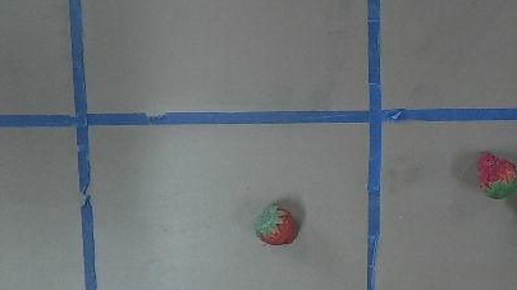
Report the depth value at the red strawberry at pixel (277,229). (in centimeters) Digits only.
47.0
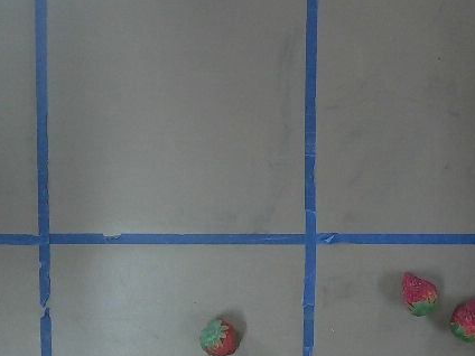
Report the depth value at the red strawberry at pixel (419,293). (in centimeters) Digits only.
44.8
